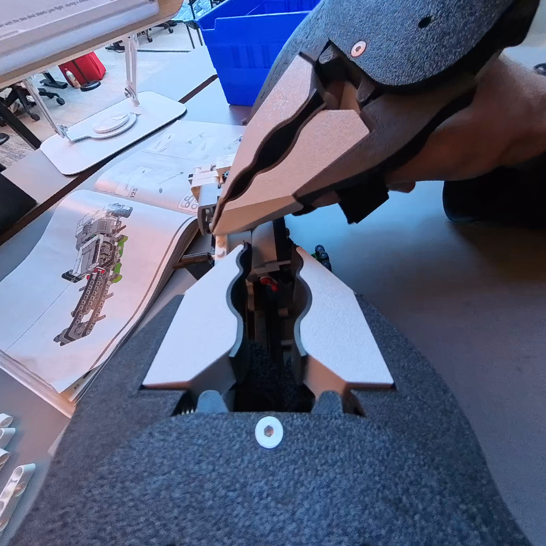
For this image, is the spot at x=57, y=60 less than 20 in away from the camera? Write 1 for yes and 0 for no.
1
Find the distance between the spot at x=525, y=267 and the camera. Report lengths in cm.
Approx. 17.8 cm.
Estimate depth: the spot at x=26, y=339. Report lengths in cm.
Approx. 20.0 cm.
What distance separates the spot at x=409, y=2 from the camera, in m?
Approx. 0.084 m.
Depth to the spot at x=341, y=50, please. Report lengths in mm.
Approx. 98 mm.
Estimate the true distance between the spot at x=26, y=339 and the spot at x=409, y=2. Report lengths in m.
Approx. 0.329 m.
